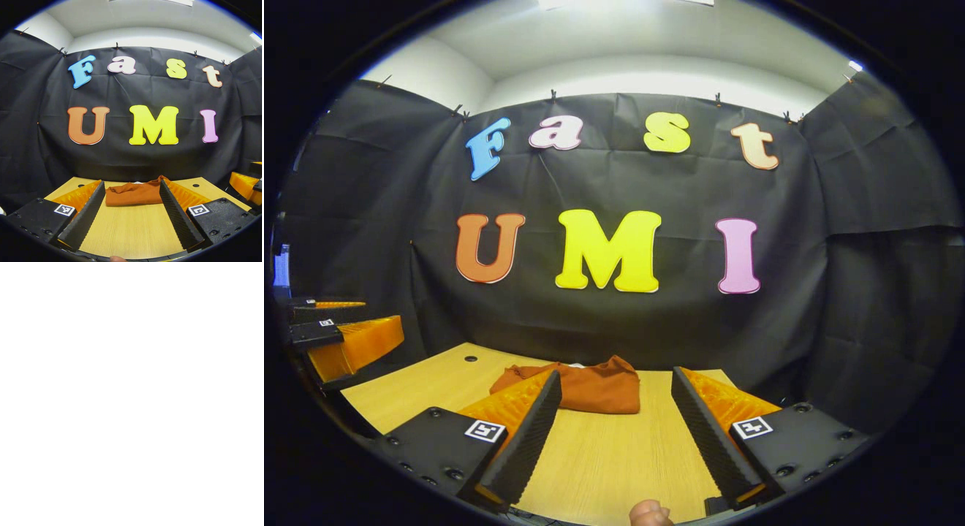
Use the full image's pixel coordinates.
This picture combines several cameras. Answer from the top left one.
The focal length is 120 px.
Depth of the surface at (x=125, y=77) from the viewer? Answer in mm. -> 849 millimeters
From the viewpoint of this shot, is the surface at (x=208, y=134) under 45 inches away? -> Yes
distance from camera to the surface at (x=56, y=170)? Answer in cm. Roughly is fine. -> 83 centimeters
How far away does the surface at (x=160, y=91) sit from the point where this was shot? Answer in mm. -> 844 millimeters
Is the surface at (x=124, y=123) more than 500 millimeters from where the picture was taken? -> Yes
